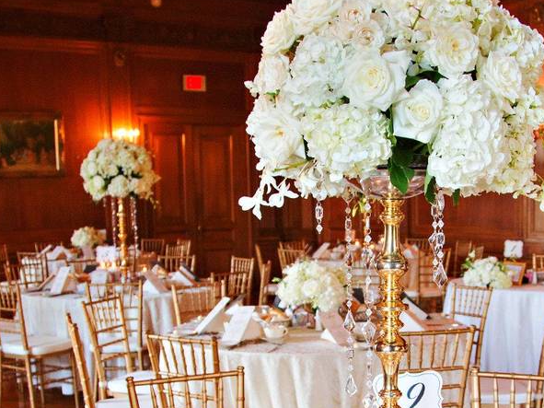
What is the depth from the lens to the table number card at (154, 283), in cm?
620.3
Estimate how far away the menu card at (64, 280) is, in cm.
637.5
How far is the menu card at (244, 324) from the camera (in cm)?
389.6
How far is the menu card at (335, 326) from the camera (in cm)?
394.5
